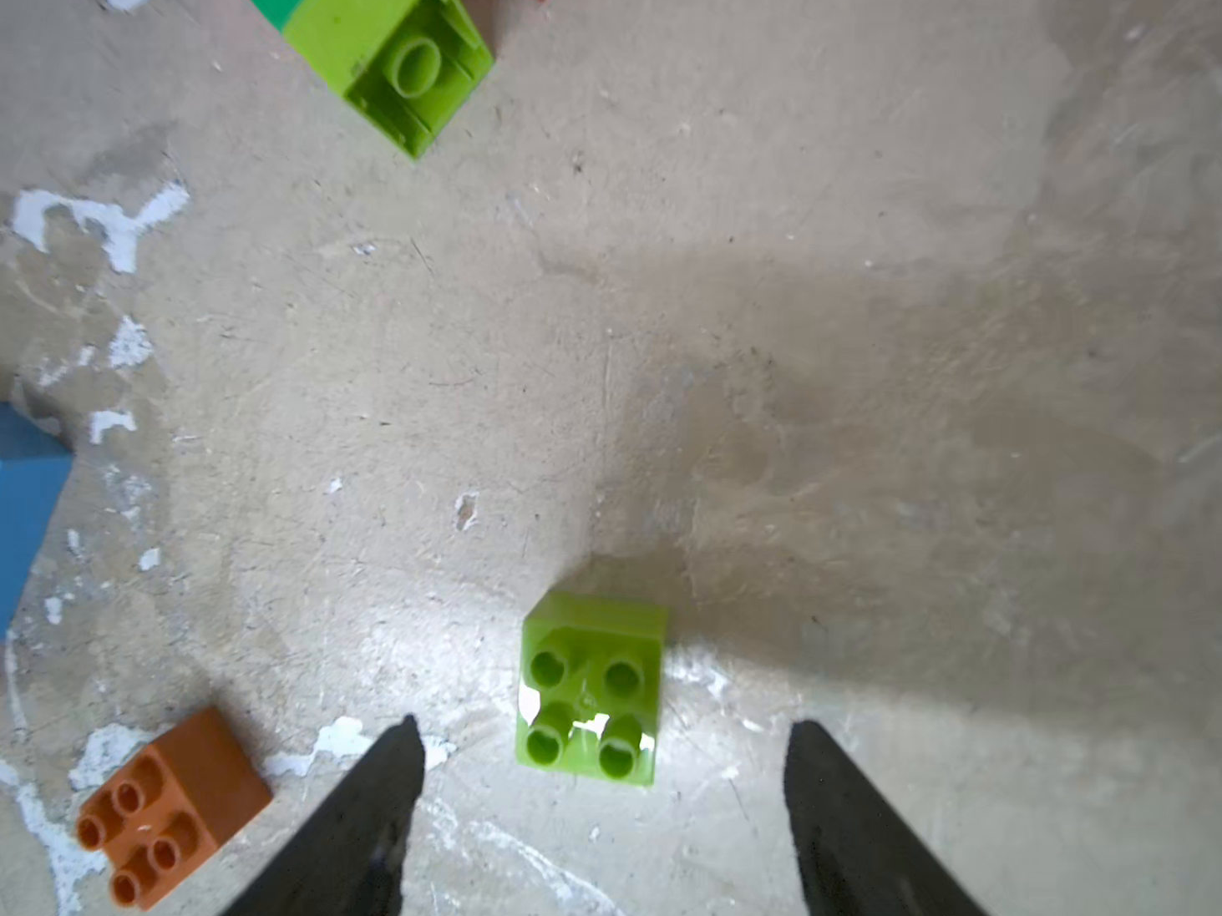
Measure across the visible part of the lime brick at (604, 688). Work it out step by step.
True size ≈ 3.0 cm
Edges: (520, 681), (659, 693)
Apparent size = √((659 - 520)² + (693 - 681)²) = 140 px
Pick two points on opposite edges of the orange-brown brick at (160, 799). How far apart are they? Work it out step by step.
True size ≈ 3.1 cm
Edges: (128, 762), (210, 856)
Apparent size = √((210 - 128)² + (856 - 762)²) = 125 px
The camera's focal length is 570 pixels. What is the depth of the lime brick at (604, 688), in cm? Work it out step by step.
Distance from the camera = focal length · true size / apparent size = 570 · 3.0 / 140 = 12.2 cm
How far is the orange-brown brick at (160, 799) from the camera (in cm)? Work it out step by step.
Distance from the camera = focal length · true size / apparent size = 570 · 3.1 / 125 = 14.1 cm
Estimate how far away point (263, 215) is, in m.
0.15
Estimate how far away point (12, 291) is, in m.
0.17
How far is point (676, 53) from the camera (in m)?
0.13
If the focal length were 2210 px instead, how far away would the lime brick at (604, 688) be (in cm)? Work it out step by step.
Distance from the camera = focal length · true size / apparent size = 2210 · 3.0 / 140 = 47.4 cm
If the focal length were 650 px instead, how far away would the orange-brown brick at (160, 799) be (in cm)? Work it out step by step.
Distance from the camera = focal length · true size / apparent size = 650 · 3.1 / 125 = 16.1 cm
